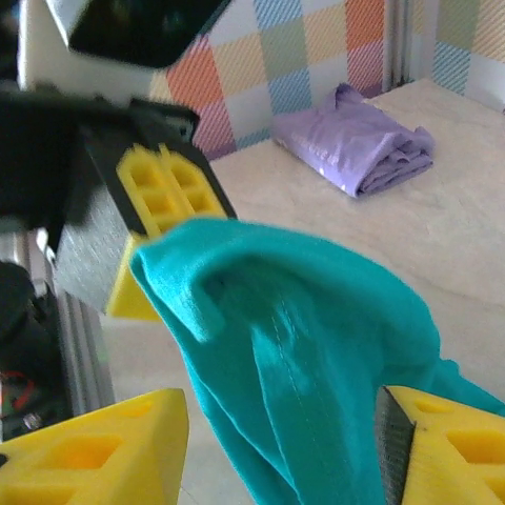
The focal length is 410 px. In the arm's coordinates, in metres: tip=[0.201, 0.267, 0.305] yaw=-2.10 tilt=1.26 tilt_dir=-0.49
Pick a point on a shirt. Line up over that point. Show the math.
Shirt: pixel (301, 337)
Going straight down, the gripper lands at: (294, 456)
Gap right in the image ≈ 0.006 m
Gap up in the image ≈ 0.022 m
Image right, in the arm's axes = (cos(yaw), sin(yaw)) = (cos(-2.10), sin(-2.10)) = (-0.505, -0.863)
Image up, in the arm's axes = (-sin(yaw), cos(yaw)) = (0.863, -0.505)
Move = gap right · image right + gap up · image up = 0.006 · (-0.505, -0.863) + 0.022 · (0.863, -0.505) = (0.016, -0.016) m
New position = tip + move = (0.201, 0.267) + (0.016, -0.016) = (0.217, 0.251) m
Distance to move = √(0.016² + (-0.016)²) = 0.023 m
Already lined up (within 0.02 m)? 0.023 ≥ 0.02, so no
